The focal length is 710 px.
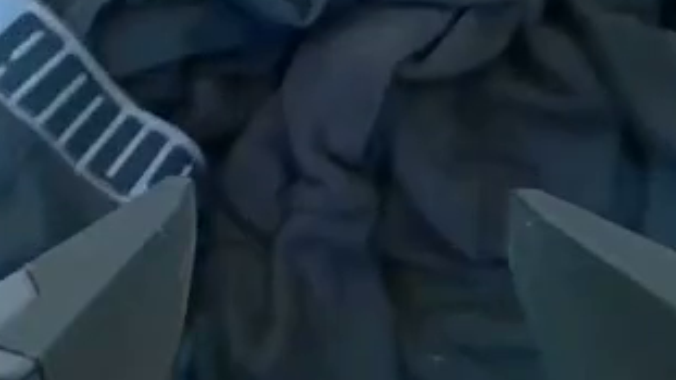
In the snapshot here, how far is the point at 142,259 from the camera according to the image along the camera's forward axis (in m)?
0.083

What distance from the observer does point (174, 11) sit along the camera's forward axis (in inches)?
8.29

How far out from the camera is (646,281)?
7.8cm

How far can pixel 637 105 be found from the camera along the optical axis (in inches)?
8.39

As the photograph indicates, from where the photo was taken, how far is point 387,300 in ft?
0.679

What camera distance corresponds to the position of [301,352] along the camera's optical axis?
0.197 meters

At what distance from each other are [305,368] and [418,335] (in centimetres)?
3.4

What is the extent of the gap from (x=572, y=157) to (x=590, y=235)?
135 mm

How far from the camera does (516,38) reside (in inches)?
8.71

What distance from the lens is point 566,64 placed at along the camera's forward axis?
0.219 metres

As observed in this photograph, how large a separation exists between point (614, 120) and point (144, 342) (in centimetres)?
17.3

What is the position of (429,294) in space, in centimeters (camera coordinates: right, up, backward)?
(2.6, -2.9, -21.0)

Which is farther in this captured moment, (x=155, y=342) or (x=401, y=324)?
(x=401, y=324)

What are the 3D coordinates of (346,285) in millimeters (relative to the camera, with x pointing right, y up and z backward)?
(2, -27, -205)

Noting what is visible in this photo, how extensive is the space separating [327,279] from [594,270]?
123 millimetres

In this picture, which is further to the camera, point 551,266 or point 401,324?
point 401,324
